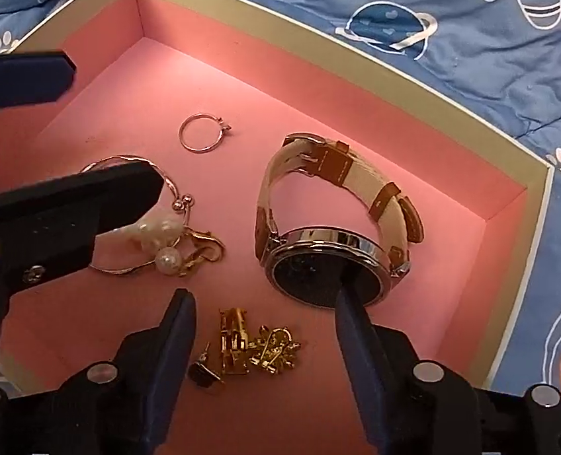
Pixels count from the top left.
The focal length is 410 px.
Input: Camera-to-gold trinket at column 262, row 347 range?
Output: Approx. 13.5 cm.
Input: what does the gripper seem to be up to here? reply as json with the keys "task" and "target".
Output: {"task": "picking up or placing an item in the box", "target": "probably the watch or jewelry"}
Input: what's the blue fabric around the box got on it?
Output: pale, cartoon-like printed designs
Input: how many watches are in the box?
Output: just one
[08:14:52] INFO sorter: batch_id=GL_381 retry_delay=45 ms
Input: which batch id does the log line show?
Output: the batch id in the log line is GL_381.
